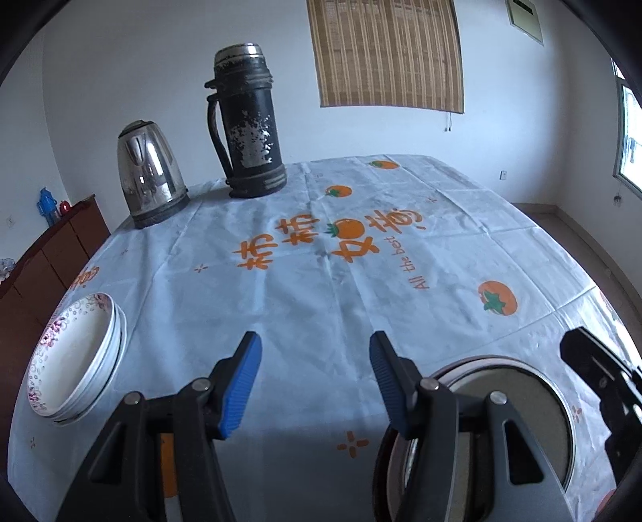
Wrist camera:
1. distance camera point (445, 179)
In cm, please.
Estimated at 49 cm.
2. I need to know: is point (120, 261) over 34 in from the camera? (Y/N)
N
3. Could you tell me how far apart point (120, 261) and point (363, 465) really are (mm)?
My estimate is 493 mm.
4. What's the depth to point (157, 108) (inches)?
48 in or so.
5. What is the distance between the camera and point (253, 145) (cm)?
Its depth is about 42 cm.
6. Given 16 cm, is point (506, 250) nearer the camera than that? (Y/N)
N
